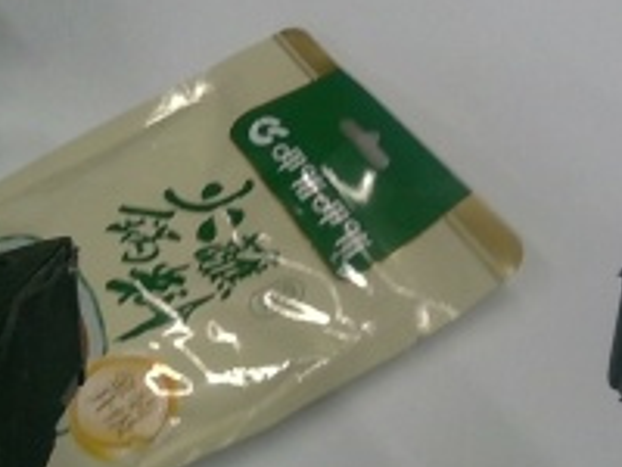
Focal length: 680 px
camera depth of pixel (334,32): 26.5 cm
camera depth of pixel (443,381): 19.5 cm
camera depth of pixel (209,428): 17.8 cm
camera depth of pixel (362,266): 20.4 cm
